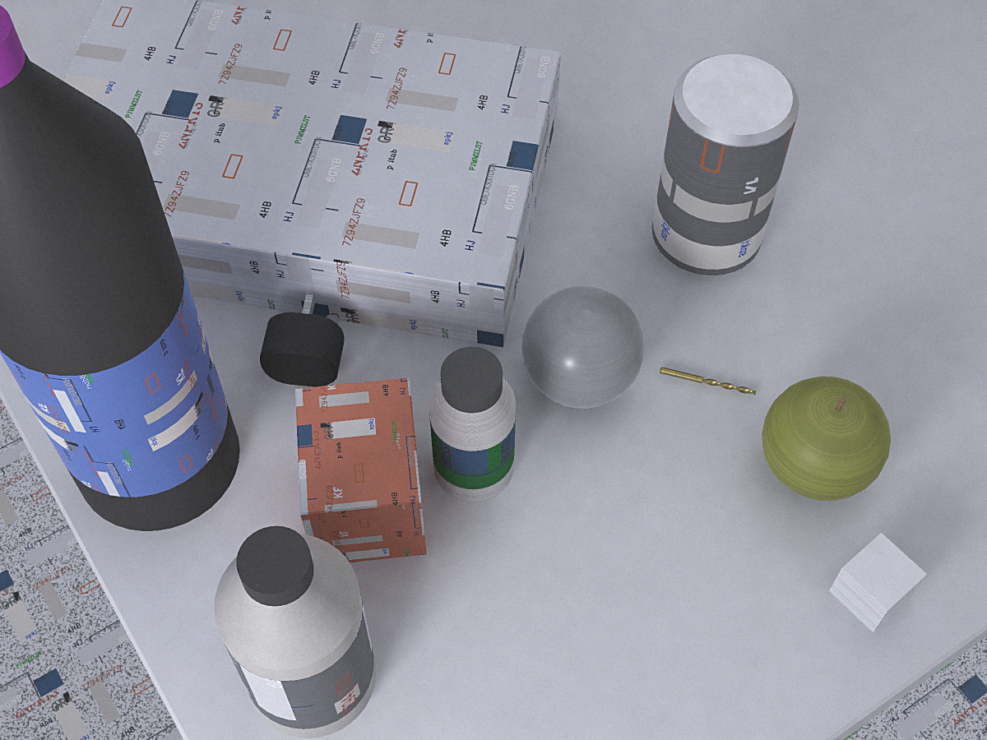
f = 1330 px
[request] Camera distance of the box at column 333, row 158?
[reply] 76.1 cm.
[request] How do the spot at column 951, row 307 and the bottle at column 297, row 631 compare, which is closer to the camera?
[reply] The bottle at column 297, row 631.
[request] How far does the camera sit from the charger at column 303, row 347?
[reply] 71.6 cm.
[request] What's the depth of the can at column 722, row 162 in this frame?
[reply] 69.8 cm.
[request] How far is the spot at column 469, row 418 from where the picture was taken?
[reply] 64.4 cm.
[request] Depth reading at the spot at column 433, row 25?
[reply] 89.8 cm.
